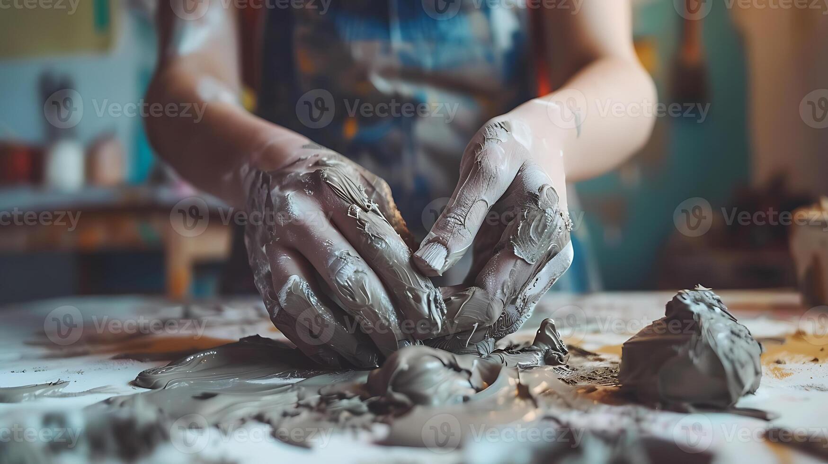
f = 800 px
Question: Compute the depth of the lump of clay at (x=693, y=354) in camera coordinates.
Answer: 41.0 cm

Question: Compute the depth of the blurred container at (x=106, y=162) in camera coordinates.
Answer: 141.7 cm

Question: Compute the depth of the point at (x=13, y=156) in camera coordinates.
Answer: 141.7 cm

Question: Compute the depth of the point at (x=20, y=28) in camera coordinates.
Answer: 144.3 cm

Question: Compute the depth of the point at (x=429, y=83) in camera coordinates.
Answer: 72.1 cm

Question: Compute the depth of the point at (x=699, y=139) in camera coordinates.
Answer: 150.9 cm

